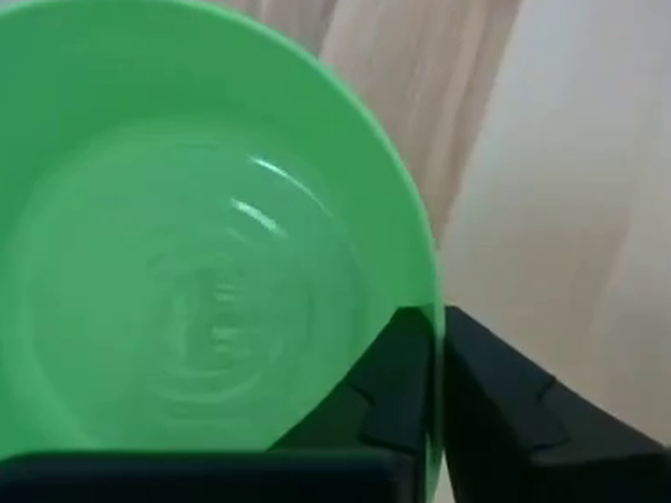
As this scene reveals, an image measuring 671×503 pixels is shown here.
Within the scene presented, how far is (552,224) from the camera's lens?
0.484ft

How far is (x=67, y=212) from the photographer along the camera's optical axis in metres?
0.141

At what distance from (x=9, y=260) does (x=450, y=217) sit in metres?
0.105

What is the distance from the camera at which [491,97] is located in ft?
0.480

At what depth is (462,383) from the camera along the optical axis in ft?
0.266

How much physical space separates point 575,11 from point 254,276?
107 millimetres

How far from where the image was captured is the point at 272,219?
140 millimetres

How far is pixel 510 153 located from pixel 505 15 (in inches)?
1.41

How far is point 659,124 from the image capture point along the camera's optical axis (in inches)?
5.75

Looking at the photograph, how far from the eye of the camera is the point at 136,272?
0.143 m

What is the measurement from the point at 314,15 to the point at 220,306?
7.7 centimetres

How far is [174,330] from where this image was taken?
14.3 cm

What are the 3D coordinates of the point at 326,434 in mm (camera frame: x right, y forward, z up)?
(-1, 62, -19)

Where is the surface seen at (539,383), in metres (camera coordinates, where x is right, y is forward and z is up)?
(0.026, 0.072, -0.017)

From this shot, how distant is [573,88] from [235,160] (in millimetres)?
89

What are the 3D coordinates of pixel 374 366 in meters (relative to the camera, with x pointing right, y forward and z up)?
(0.006, 0.080, -0.016)

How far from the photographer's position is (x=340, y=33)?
0.146m

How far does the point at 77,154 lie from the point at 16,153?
12 mm
